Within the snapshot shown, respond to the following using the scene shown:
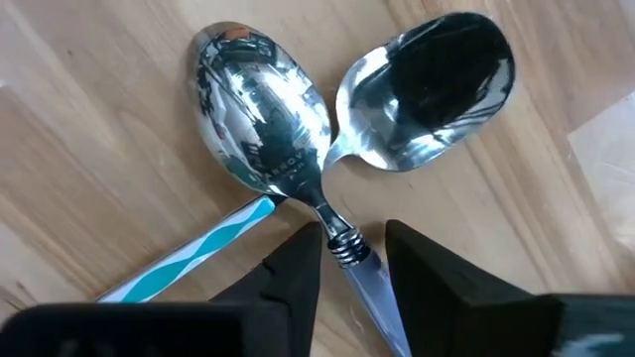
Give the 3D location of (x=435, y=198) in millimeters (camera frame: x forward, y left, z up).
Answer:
(106, -37, -6)

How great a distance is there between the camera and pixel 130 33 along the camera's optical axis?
0.084m

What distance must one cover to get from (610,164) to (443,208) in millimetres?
62

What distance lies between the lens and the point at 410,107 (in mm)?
86

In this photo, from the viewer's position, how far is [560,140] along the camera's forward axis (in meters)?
0.106

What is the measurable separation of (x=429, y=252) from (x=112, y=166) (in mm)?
91

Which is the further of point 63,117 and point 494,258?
point 494,258

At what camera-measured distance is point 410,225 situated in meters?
0.108

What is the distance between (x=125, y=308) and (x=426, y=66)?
0.080 meters

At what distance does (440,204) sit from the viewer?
107mm

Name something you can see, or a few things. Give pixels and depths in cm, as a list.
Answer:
- spoon [268,139]: 8.0 cm

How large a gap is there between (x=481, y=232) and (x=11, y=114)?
14.7cm

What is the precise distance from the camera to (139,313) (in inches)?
1.36

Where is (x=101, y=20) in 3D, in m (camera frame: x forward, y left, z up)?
(0.083, 0.058, 0.041)

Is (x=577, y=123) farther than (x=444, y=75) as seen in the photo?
Yes

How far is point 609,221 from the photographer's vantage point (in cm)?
11.7

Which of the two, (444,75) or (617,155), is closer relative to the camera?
(444,75)

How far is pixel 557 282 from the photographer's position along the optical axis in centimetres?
12.1
